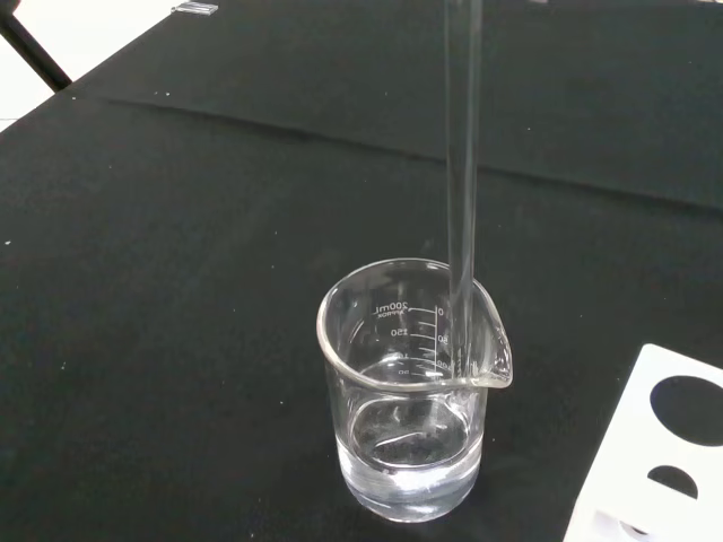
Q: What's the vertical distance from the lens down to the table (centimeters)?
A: 28.2
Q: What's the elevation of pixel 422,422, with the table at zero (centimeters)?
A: 4.4
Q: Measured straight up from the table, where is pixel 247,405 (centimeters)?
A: 0.0
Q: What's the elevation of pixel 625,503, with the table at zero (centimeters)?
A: 7.7
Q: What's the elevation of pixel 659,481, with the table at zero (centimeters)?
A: 7.5
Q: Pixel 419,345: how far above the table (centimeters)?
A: 4.5
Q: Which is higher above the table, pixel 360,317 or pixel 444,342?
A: pixel 360,317
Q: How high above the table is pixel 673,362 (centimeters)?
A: 7.9
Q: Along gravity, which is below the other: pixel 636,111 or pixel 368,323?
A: pixel 636,111
